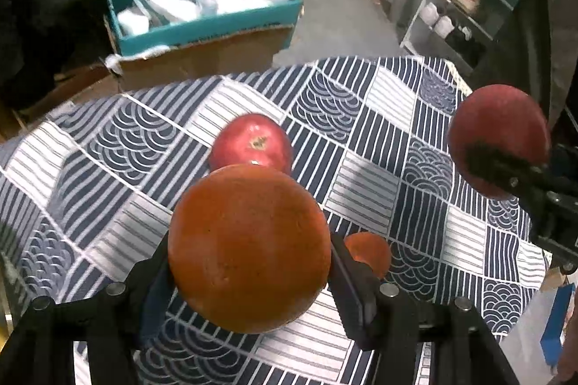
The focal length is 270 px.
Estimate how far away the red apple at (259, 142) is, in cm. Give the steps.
Physical size ≈ 5.8 cm
Edges: (215, 140), (290, 144)
Size in pixels = √((290 − 215)² + (144 − 140)²) = 75 px
Distance from the camera = focal length × physical size ÷ size in pixels = 270 × 5.8 ÷ 75 = 20.9 cm
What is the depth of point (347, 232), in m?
0.235
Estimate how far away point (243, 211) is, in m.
0.082
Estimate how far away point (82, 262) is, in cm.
16.6
